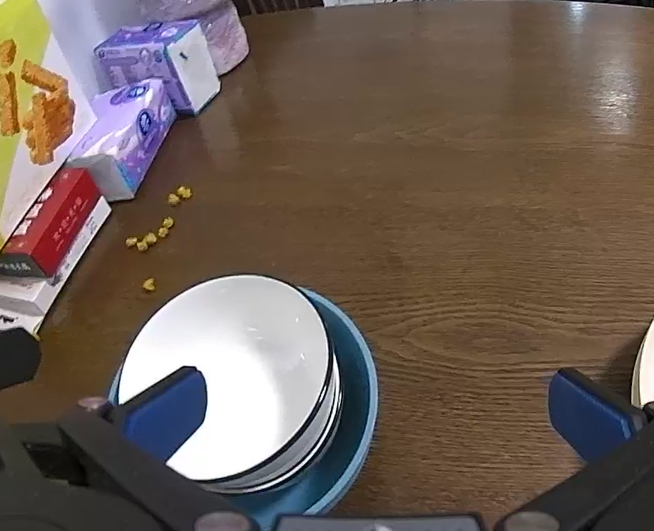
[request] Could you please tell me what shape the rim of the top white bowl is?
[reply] It is round.
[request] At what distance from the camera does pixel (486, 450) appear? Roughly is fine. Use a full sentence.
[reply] Along the camera's viewing axis, pixel (486, 450) is 29 cm out.
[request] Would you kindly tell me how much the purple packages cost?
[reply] Sorry, I can't tell from the photo.
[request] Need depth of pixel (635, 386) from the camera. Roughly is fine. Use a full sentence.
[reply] Looking through the camera, pixel (635, 386) is about 25 cm away.
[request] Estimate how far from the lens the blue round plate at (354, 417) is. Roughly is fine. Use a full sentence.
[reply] The depth of the blue round plate at (354, 417) is 26 cm.
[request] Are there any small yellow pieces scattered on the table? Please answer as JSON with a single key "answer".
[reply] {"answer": "yes"}
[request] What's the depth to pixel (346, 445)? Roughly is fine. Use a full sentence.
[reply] The z-distance from the camera to pixel (346, 445) is 26 cm.
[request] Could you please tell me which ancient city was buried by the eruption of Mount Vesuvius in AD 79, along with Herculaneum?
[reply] Pompeii.
